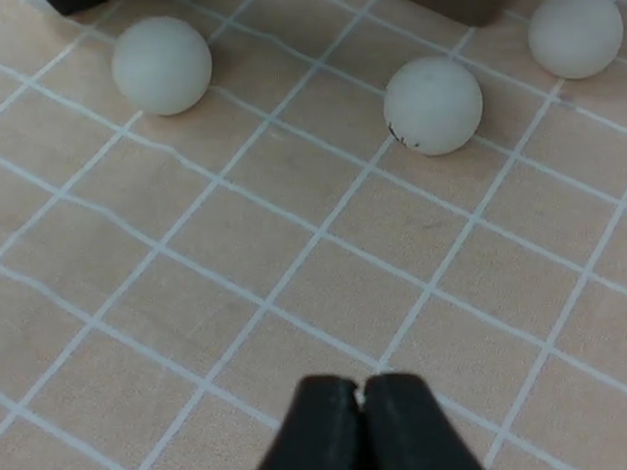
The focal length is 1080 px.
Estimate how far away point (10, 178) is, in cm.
42.6
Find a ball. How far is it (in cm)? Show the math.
Location: (432, 104)
Opposite edges: (384, 107), (482, 107)
Apparent span = 482 - 384 = 98 px
Real span ≈ 3.9 cm
Distance from the camera = focal length · real span / apparent span = 1080 · 3.9 / 98 = 43.0 cm
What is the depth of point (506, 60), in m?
0.487
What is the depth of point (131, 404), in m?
0.367
